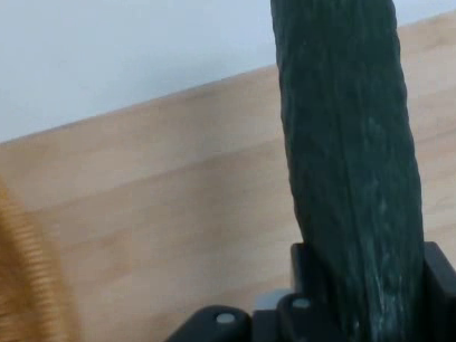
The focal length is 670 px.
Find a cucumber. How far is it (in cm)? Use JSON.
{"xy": [354, 182], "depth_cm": 17.3}
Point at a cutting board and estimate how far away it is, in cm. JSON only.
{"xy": [161, 199], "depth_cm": 34.7}
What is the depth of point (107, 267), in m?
0.335
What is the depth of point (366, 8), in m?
0.184
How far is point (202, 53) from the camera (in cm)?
39.1
